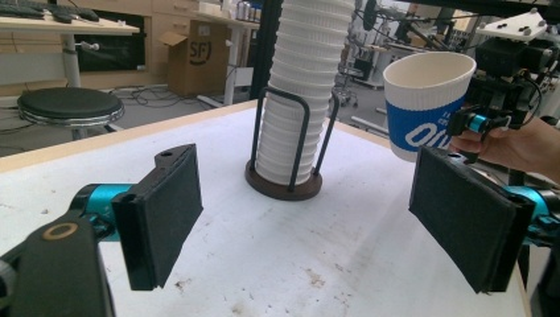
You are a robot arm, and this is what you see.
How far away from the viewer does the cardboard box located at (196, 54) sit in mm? 2417 mm
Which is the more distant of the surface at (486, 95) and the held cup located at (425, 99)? The surface at (486, 95)
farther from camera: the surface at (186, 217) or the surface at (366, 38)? The surface at (366, 38)
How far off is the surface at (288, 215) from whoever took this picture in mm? 331 mm
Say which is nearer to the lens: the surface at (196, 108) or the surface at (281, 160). The surface at (281, 160)
